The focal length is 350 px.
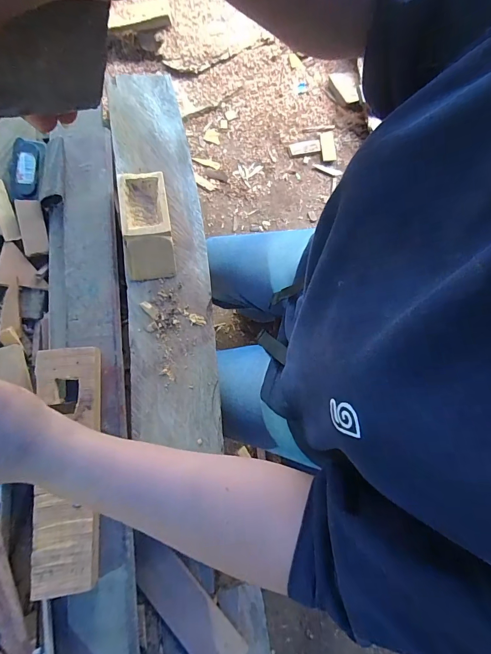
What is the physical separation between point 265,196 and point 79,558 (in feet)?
3.895

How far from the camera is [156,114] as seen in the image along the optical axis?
1.836ft

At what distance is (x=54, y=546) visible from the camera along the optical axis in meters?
0.405

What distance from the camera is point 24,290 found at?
0.493 metres

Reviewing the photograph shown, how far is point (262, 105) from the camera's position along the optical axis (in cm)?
137.6

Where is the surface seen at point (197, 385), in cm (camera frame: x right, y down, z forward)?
(-6.4, 7.6, 48.2)

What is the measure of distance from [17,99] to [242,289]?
52.3 cm

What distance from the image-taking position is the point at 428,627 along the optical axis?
199 millimetres

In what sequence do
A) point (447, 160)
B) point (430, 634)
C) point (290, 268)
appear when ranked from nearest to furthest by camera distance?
point (447, 160), point (430, 634), point (290, 268)

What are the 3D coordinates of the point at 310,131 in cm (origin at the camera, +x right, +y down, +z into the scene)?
(27.5, -83.2, 136.7)

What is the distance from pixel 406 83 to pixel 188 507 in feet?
1.259

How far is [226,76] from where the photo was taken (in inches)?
52.03

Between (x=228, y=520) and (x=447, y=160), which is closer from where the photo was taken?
(x=447, y=160)

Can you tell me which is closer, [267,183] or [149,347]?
[149,347]

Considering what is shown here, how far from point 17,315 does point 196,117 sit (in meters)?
1.197

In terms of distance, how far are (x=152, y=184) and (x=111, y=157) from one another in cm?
11.4

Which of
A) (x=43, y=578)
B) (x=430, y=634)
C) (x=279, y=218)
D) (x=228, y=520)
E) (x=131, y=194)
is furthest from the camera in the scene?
(x=279, y=218)

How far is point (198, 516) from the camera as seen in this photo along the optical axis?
26.6 centimetres

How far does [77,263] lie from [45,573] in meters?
0.358

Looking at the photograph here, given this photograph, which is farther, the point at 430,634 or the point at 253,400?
the point at 253,400

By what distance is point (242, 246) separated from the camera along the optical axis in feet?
2.157

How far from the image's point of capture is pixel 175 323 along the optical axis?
49.0cm

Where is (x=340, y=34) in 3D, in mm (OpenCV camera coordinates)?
(68, -210, 223)
